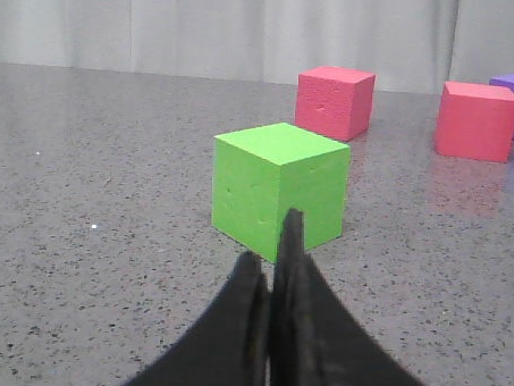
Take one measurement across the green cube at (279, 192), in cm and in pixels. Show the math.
Physical span ≈ 8.3 cm
Edges: (213, 188), (345, 197)
Apparent span = √((345 - 213)² + (197 - 188)²) = 132 px
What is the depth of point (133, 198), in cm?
39.2
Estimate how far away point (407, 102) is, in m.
0.727
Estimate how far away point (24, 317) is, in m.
0.261
